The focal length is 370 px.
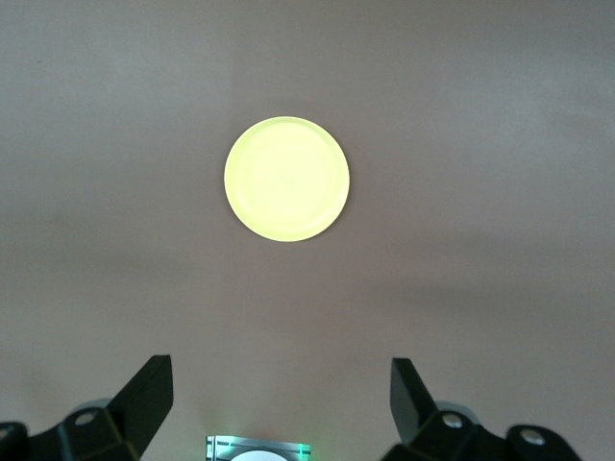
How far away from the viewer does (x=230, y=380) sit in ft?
2.163

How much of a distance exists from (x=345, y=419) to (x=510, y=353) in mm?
312

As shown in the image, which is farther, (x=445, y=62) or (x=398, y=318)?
(x=398, y=318)

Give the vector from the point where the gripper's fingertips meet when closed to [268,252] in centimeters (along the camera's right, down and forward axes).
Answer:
(-5.5, -2.8, 43.3)

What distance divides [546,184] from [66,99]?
0.729 metres

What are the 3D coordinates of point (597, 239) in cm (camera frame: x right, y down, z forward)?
(45.1, 1.2, 57.8)

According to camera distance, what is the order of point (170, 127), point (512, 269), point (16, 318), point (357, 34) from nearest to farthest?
1. point (357, 34)
2. point (170, 127)
3. point (512, 269)
4. point (16, 318)

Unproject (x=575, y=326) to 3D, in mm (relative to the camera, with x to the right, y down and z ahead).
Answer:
(444, 158, 616)

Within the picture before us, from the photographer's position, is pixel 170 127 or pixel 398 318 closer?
pixel 170 127

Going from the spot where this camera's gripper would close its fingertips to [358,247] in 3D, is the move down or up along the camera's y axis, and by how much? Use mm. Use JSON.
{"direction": "up", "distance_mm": 35}

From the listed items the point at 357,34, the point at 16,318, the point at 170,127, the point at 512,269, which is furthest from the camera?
the point at 16,318

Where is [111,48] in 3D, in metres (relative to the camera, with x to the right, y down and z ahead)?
(-0.283, -0.263, 0.527)

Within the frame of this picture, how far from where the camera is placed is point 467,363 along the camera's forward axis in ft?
2.094

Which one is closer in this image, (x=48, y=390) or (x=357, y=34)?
(x=357, y=34)

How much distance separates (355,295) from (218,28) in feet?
1.472

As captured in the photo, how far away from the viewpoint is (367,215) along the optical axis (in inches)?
22.77

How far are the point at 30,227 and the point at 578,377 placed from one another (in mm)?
956

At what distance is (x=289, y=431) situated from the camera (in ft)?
2.246

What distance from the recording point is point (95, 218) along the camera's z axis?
0.590 m

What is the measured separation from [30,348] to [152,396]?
2.294ft

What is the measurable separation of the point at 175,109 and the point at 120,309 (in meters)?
0.347

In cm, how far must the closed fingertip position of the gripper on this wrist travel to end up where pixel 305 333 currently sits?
48.2

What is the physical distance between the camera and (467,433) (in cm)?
9.9

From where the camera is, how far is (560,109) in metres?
0.532

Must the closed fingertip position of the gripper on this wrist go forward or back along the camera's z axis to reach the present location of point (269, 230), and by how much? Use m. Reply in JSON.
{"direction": "forward", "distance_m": 0.418}

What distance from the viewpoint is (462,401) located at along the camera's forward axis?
0.658 meters

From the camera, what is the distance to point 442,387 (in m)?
0.652
